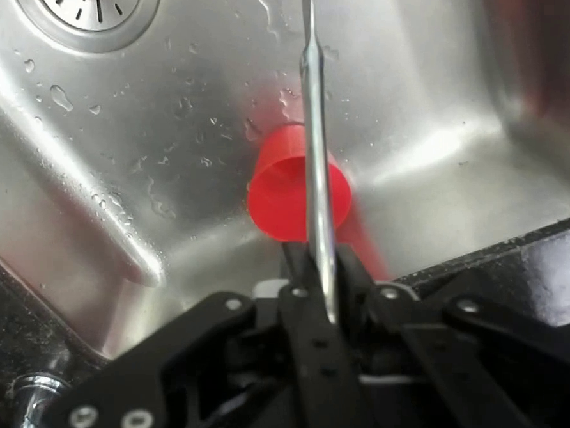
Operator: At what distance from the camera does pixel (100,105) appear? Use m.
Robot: 0.386 m
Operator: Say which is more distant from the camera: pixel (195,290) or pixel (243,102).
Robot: pixel (195,290)
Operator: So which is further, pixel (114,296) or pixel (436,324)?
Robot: pixel (114,296)
